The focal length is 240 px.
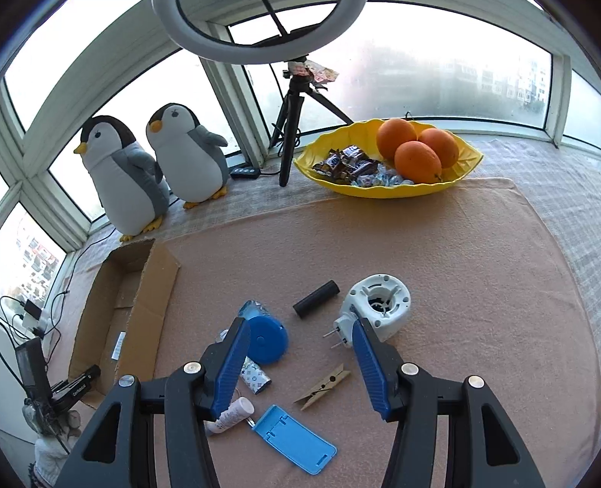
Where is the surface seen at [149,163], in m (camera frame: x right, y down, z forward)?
(-0.305, -0.169, 0.388)

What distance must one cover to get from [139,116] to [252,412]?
59.1 cm

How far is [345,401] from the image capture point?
0.590 ft

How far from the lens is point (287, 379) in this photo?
20.7 centimetres

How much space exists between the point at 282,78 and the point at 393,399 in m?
0.499

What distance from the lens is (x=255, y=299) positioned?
276mm

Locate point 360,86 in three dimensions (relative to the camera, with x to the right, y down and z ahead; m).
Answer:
(0.122, -0.330, 0.397)

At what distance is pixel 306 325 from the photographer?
0.240 m

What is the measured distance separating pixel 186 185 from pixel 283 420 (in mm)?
419

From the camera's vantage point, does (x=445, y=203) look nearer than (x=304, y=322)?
No

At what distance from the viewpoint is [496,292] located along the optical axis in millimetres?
197

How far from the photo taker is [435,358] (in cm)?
18.0

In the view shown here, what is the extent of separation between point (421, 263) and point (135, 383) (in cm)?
27.9

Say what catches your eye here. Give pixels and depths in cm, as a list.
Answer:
- desk (451, 264): 23.7 cm
- yellow bowl (375, 191): 27.8 cm

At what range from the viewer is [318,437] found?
159mm

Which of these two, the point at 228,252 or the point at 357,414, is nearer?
the point at 357,414

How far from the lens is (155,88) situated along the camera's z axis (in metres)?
0.345

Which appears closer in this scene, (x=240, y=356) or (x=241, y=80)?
(x=240, y=356)
